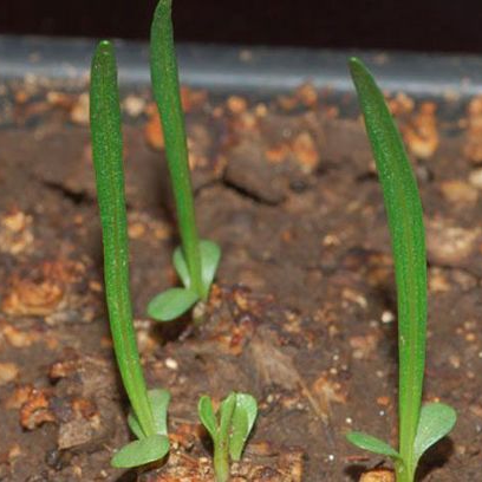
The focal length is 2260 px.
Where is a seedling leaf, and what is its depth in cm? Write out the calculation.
Location: (402, 253)
Edge pixels: (356, 58), (412, 476)
Size in pixels = √((412 − 356)² + (476 − 58)²) = 422 px
Actual size ≈ 3.5 cm
Distance = focal length × actual size / size in pixels = 2260 × 3.5 / 422 = 18.7 cm
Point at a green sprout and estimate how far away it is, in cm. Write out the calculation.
Location: (118, 265)
Edge pixels: (101, 41), (143, 463)
Size in pixels = √((143 − 101)² + (463 − 41)²) = 424 px
Actual size ≈ 3.6 cm
Distance = focal length × actual size / size in pixels = 2260 × 3.6 / 424 = 19.2 cm
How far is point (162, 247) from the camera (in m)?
0.230
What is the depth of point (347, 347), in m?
0.216
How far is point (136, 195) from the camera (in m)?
0.237
